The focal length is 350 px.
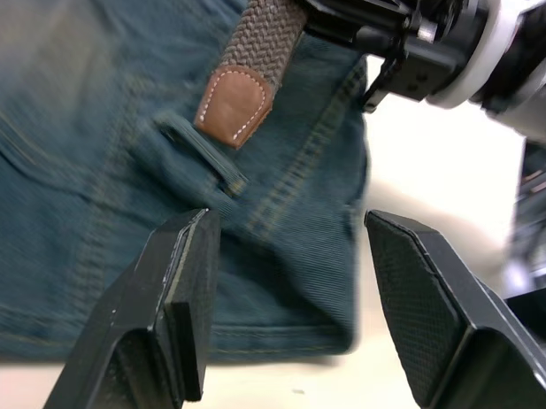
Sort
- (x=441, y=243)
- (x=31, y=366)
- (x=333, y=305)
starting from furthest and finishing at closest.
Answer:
1. (x=333, y=305)
2. (x=31, y=366)
3. (x=441, y=243)

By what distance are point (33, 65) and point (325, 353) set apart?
0.649ft

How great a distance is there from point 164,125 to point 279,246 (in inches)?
3.35

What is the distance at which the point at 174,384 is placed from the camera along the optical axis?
6.2 cm

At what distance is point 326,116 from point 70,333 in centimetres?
17.3

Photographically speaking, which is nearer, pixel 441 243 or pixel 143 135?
pixel 441 243

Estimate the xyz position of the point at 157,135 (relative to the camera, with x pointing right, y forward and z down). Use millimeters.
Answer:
(-58, 176, -35)

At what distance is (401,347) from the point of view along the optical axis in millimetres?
76

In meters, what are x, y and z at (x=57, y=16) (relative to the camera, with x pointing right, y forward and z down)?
(-0.122, 0.198, -0.107)

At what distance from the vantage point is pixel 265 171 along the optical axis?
185mm

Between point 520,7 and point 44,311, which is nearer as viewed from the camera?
point 44,311

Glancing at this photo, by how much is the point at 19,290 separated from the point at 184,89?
0.428ft

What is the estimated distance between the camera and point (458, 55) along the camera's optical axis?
0.576 ft

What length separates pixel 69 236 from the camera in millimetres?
140

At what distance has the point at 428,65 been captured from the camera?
0.18 metres

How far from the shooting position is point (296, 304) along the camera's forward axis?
0.537 feet

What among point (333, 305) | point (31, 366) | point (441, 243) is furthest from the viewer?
point (333, 305)

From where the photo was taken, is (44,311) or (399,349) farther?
(44,311)

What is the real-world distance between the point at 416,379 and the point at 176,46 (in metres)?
0.22

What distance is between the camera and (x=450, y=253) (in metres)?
0.07

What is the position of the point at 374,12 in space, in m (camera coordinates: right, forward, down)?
(0.052, 0.179, -0.099)

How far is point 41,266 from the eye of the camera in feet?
0.43
